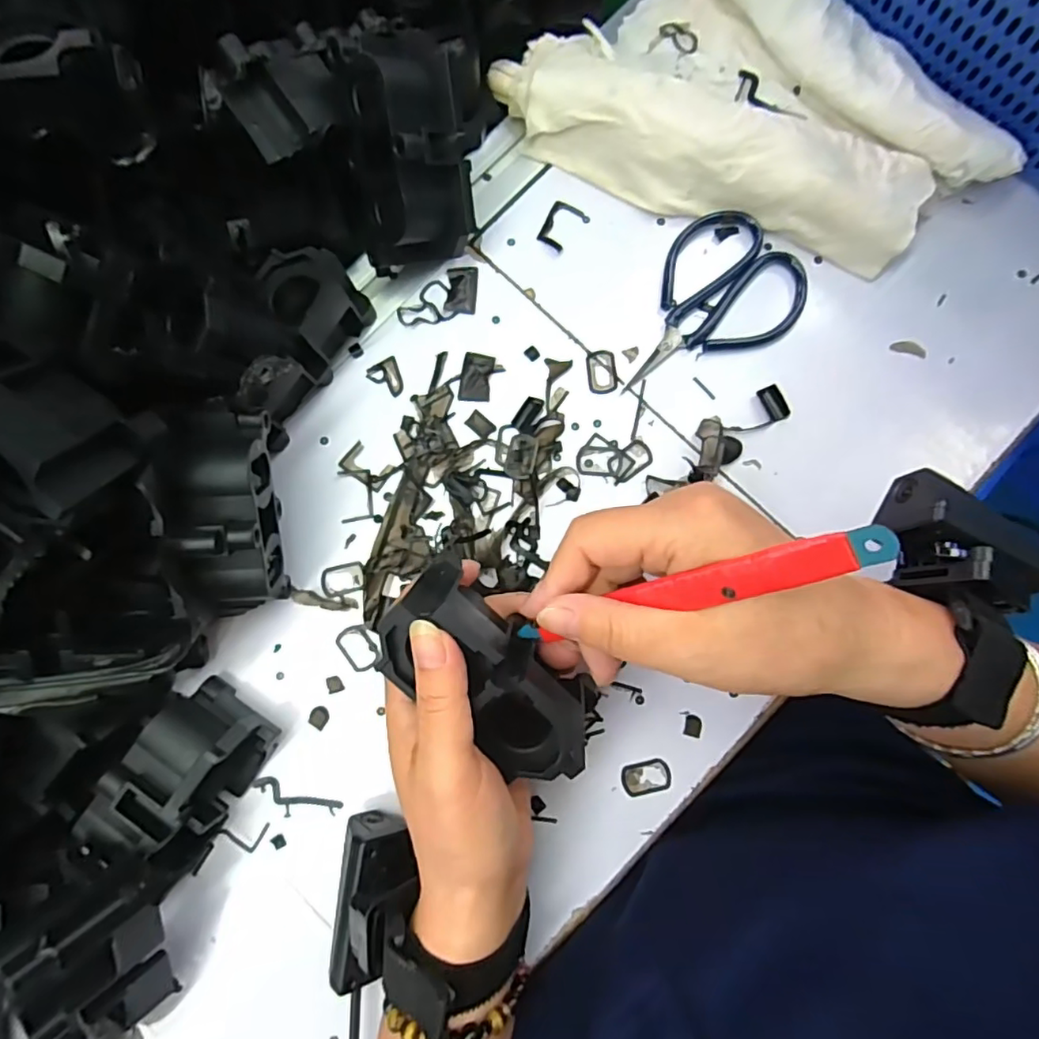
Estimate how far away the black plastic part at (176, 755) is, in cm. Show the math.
Opposite edges: (230, 684), (95, 846)
True size ≈ 10.4 cm
Size in the image = √((230 − 95)² + (846 − 684)²) = 211 px
Focal length ≈ 580 px
Depth = focal length × true size / size in the image = 580 × 10.4 / 211 = 28.6 cm
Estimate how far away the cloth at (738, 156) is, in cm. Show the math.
Opposite edges: (488, 78), (916, 231)
True size ≈ 25.2 cm
Size in the image = √((916 − 488)² + (231 − 78)²) = 455 px
Depth = focal length × true size / size in the image = 580 × 25.2 / 455 = 32.1 cm
